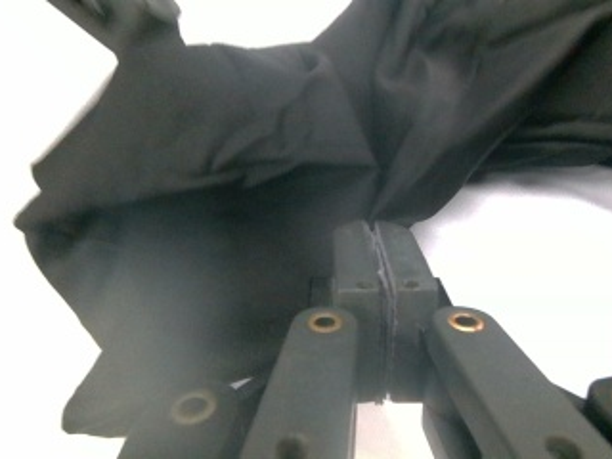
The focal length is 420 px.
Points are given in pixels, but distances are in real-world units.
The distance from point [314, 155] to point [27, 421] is 12.8 cm.
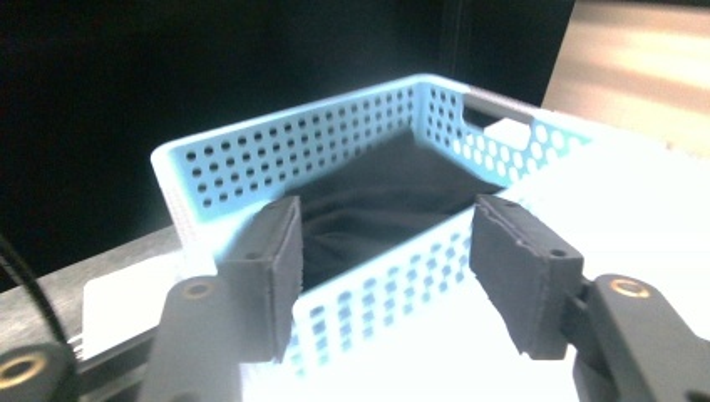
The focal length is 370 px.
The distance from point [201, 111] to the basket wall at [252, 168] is 65.1 cm.
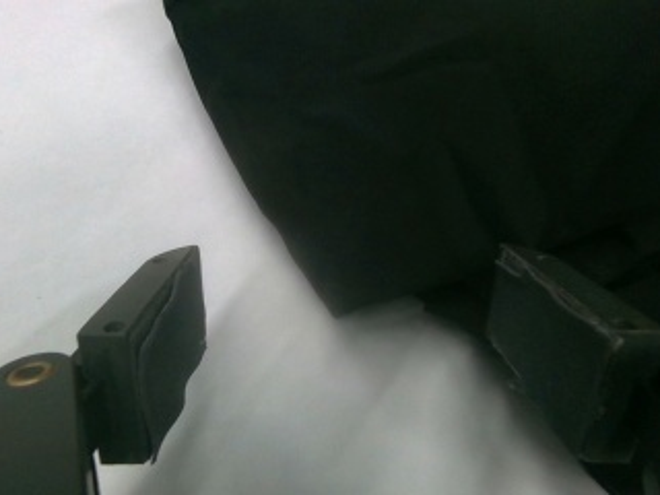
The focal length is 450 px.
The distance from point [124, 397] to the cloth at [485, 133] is 8.8 cm.
